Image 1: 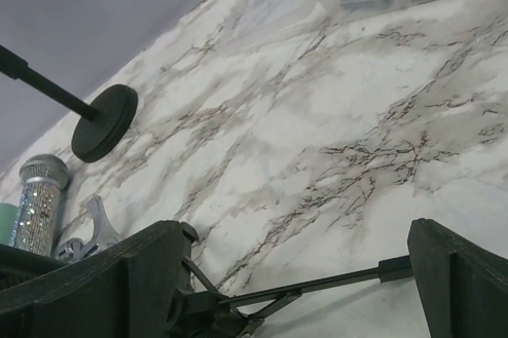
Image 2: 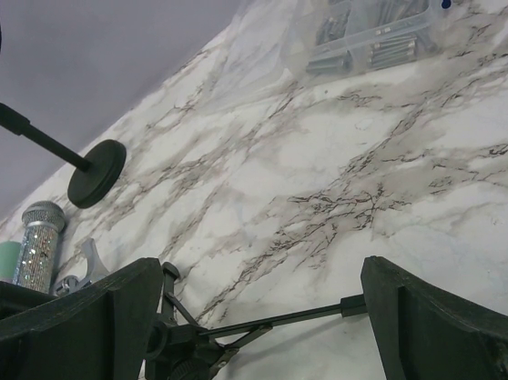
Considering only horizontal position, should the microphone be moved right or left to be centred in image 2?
right

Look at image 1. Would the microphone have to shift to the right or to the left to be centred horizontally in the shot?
right

